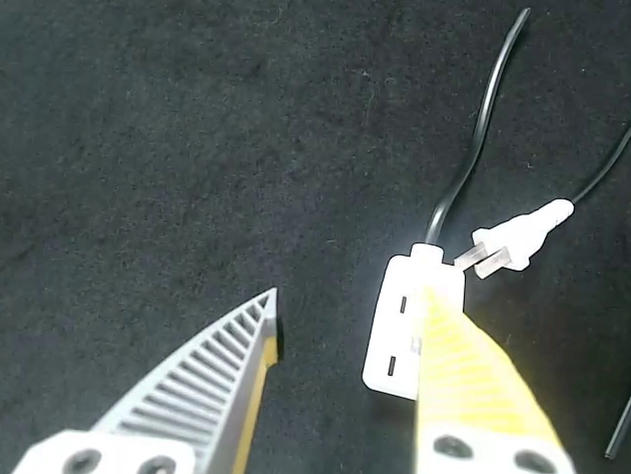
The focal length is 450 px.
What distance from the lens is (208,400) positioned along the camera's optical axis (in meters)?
0.09

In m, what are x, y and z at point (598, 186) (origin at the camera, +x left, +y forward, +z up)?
(-0.118, 0.194, 0.021)

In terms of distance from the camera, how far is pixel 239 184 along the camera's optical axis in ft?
0.64

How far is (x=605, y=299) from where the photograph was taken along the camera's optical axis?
0.592ft

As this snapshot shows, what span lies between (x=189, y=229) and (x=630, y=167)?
0.618ft

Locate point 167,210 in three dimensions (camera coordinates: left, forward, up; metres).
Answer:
(0.063, 0.193, 0.011)

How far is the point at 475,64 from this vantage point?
0.694ft

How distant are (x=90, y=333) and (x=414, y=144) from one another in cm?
15.4

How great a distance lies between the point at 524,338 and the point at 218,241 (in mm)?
126

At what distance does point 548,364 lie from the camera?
17.4 cm

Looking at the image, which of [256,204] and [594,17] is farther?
[594,17]

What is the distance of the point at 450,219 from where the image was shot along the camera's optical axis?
19.0 centimetres

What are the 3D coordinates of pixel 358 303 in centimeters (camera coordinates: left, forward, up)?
(-1.7, 18.0, -2.6)

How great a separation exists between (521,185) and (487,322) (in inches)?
2.36

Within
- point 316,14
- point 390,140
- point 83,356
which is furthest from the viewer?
point 316,14

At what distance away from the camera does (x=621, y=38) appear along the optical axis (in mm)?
216

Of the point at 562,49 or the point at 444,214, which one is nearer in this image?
the point at 444,214

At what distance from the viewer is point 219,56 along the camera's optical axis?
215 millimetres

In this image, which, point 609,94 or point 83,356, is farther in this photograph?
point 609,94

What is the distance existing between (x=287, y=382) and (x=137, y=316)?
65 millimetres

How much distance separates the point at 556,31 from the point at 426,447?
216mm

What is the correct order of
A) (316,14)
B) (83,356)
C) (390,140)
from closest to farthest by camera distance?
(83,356) < (390,140) < (316,14)

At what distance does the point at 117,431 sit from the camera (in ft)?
0.27
